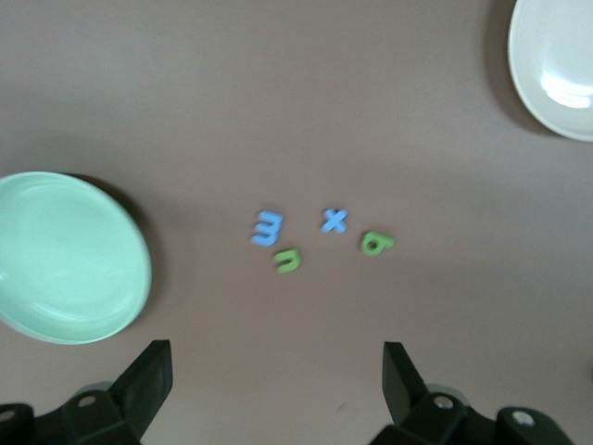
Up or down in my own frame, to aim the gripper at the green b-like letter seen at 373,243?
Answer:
up
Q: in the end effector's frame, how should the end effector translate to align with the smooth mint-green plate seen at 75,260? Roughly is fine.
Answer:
244 millimeters left, 3 millimeters up
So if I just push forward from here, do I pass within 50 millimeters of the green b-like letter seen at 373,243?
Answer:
no
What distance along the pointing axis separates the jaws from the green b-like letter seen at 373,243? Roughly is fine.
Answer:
approx. 242 millimeters
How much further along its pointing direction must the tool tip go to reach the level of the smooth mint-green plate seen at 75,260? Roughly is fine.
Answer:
approx. 241 millimeters
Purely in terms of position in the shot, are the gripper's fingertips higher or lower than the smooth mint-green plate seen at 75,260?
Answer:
lower
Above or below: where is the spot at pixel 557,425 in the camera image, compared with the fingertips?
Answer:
below
